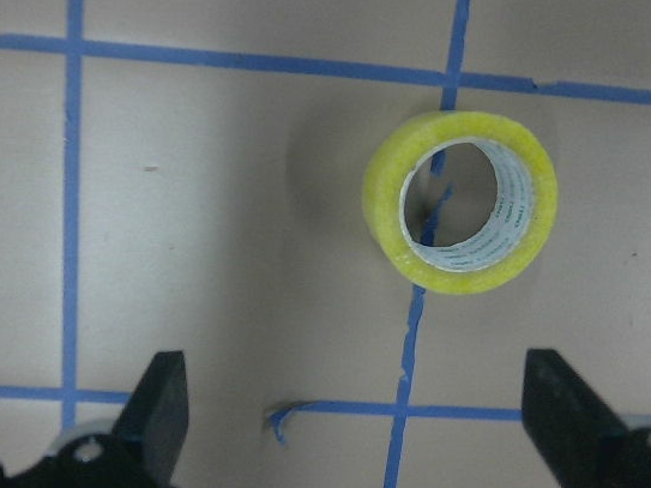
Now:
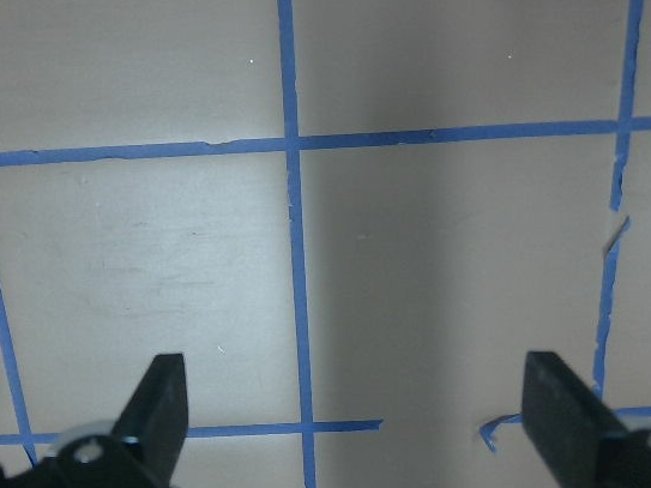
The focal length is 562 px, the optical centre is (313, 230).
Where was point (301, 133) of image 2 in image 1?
[85, 36]
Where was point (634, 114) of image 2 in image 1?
[463, 69]
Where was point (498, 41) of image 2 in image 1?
out of view
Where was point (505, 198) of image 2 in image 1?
[316, 145]
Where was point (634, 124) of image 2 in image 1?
[462, 79]
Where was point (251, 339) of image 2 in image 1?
[7, 279]
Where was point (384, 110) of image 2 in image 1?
[184, 23]
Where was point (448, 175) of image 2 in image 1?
[254, 110]
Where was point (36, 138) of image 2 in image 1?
out of view
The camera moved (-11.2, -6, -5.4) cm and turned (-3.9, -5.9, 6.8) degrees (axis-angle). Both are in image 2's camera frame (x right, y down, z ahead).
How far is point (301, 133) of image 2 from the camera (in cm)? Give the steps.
In image 1: (85, 36)
Lens distortion: small
With the camera's turn undone = (85, 36) rotated by (3.9, 5.9, -6.8) degrees = (122, 25)
Shift in x = 122 - 301 = -179 px
Pixels from centre = 122 - 313 = -191 px
Depth = (focal length × move right - pixels from centre × move ahead) / shift = (562 × (-11.2) - (-191) × (-5.4)) / (-179) = (-6294.4 - 1031.4) / (-179) = -7325.8 / (-179) = 40.9 cm
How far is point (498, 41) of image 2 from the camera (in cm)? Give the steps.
In image 1: out of view, so can't triangulate
Depth by eye ≈ 39.0 cm
